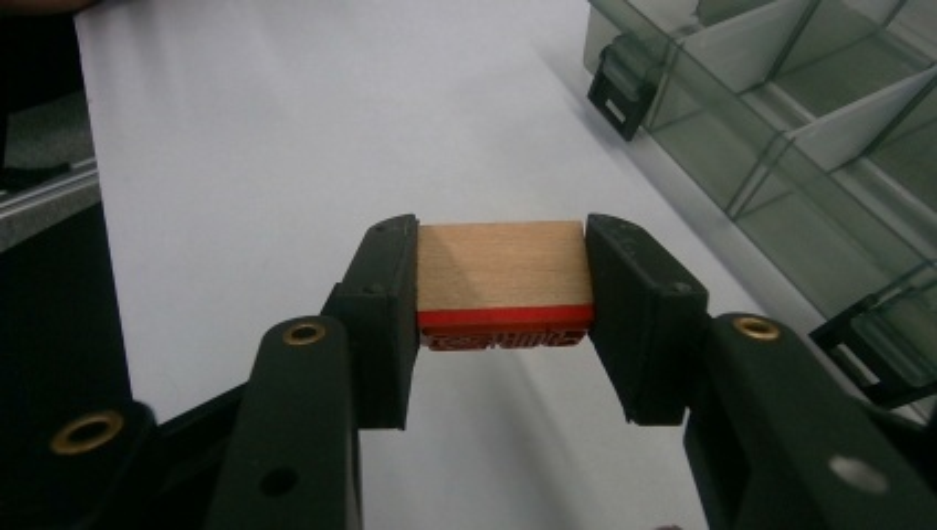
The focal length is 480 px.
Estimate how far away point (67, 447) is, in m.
0.052
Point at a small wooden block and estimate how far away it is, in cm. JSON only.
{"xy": [502, 270], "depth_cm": 9.6}
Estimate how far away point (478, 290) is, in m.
0.095
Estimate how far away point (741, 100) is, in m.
0.141
